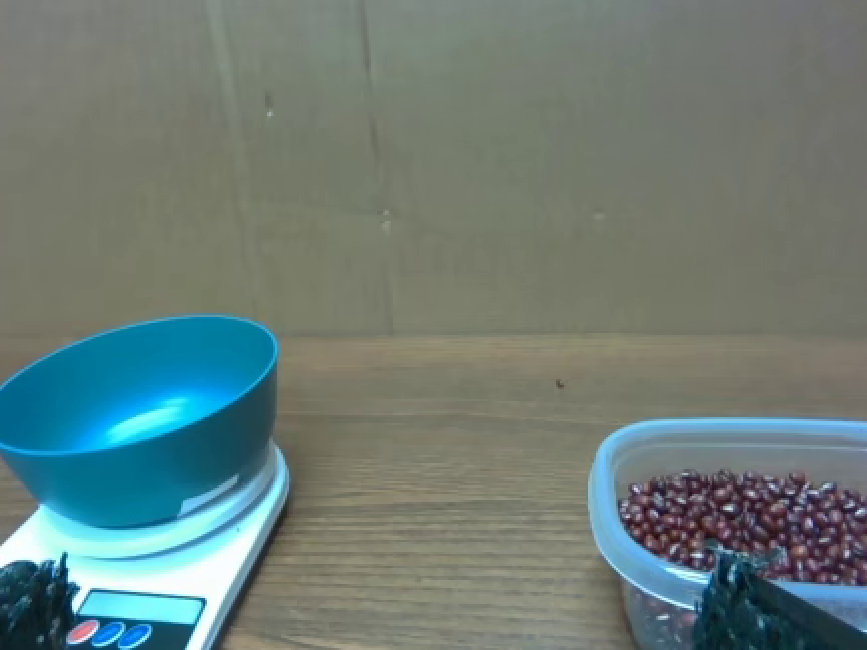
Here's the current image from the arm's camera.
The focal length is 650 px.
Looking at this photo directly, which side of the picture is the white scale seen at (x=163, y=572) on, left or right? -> left
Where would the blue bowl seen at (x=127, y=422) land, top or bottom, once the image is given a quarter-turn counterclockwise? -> bottom
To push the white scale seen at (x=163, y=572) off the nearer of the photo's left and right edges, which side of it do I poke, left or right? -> right
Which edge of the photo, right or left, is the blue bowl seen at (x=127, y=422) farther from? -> right
